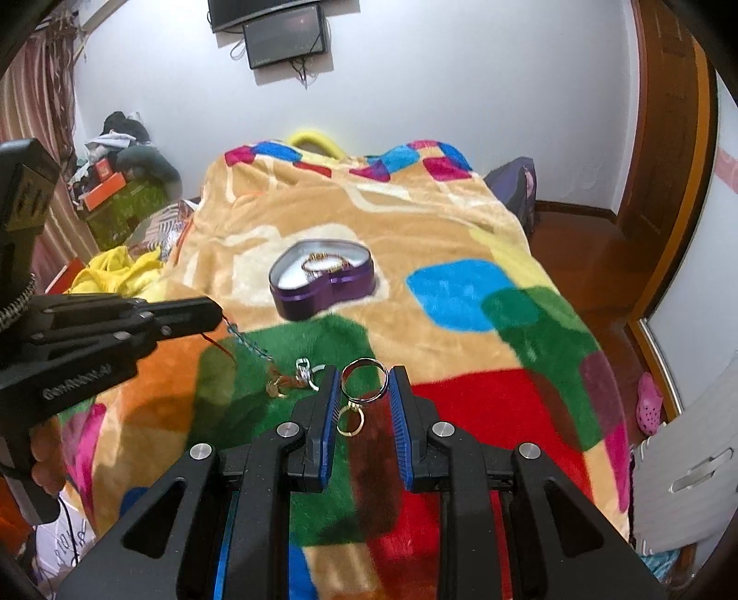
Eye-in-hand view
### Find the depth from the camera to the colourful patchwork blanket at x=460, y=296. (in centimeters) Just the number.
24.8

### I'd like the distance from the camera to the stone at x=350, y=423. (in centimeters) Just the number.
17.5

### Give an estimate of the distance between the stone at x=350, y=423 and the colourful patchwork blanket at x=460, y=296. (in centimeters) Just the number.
14.9

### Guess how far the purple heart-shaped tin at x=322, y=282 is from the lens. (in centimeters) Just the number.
24.7

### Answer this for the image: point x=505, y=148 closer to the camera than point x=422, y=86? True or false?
false

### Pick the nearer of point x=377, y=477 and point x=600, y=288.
point x=377, y=477

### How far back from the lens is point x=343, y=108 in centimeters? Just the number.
120.5

